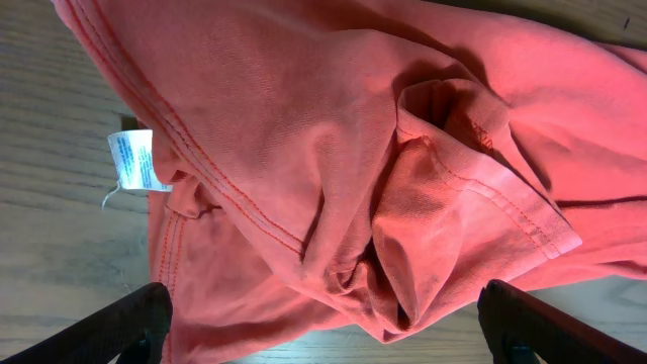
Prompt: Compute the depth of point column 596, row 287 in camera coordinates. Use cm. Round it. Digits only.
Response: 28

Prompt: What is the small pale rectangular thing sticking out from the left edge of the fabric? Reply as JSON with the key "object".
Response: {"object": "fabric label or tag"}

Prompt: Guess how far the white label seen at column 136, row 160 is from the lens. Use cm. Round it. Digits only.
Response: 15

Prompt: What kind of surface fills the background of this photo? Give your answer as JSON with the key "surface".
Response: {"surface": "brownish-grey surface with a wood grain look"}

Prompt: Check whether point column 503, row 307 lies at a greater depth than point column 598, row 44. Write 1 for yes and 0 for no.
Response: 0

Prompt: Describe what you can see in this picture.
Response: A crumpled coral-red piece of fabric, which looks like a garment, is spread over a wood-grained surface, with stitched hems and a small whitish tag showing. Two dark gripper fingers poke in at the bottom left and bottom right corners. The cloth is folded over itself and runs past the top and right edges of the view.

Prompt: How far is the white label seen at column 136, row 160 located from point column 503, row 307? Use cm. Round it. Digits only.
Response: 16

